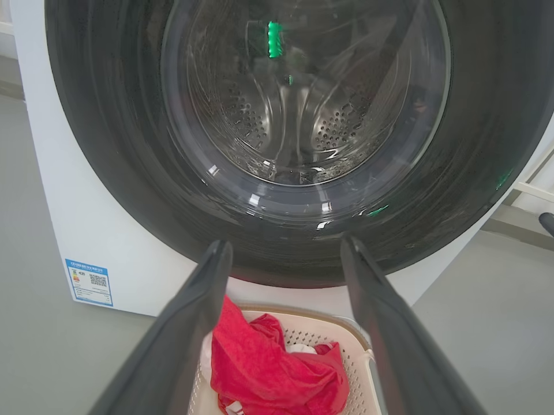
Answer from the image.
- Could you estimate how far the point at (x=262, y=241) is from the camera?
[A] 96 millimetres [B] 192 millimetres [C] 382 millimetres
- C
- Identify the one closer to the camera: the point at (x=503, y=134) or the point at (x=340, y=387).
[A] the point at (x=503, y=134) [B] the point at (x=340, y=387)
- A
- Who's farther from the camera here, the point at (x=50, y=31) or the point at (x=255, y=223)?
[A] the point at (x=50, y=31) [B] the point at (x=255, y=223)
- B
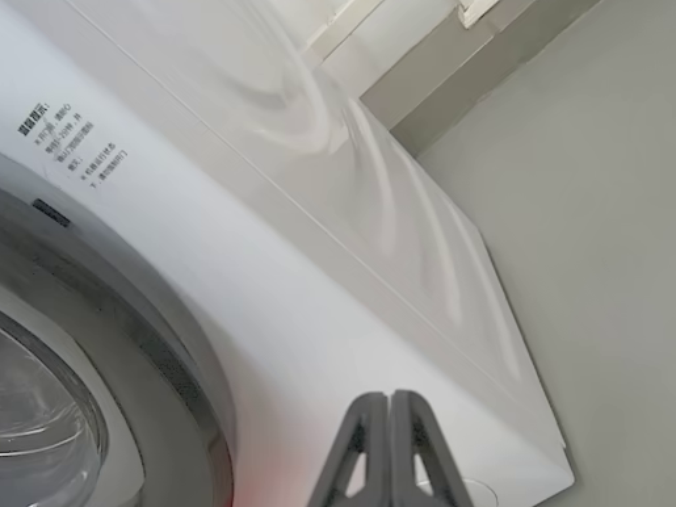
- Could you estimate how far the point at (x=530, y=301) is from the camera?
[A] 1217 millimetres [B] 743 millimetres [C] 1995 millimetres
- B
- Identify the one closer to the camera: the point at (x=587, y=493) or the point at (x=124, y=256).
[A] the point at (x=587, y=493) [B] the point at (x=124, y=256)
- B
- Who's farther from the camera here, the point at (x=25, y=177) or the point at (x=315, y=166)?
[A] the point at (x=25, y=177) [B] the point at (x=315, y=166)
- B
